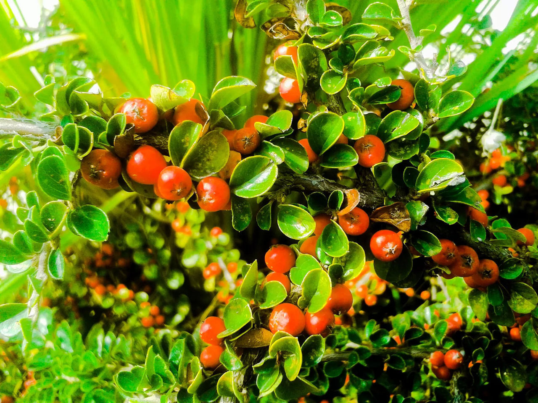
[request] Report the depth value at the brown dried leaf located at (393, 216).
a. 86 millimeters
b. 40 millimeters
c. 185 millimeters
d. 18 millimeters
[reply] a
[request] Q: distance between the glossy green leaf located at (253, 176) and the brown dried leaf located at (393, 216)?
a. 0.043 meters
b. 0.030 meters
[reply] b
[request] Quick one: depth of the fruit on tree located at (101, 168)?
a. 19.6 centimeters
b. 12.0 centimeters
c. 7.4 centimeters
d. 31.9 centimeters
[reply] c
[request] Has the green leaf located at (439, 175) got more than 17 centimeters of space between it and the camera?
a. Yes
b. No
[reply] b
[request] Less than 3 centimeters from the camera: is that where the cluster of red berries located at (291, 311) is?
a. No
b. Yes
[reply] a
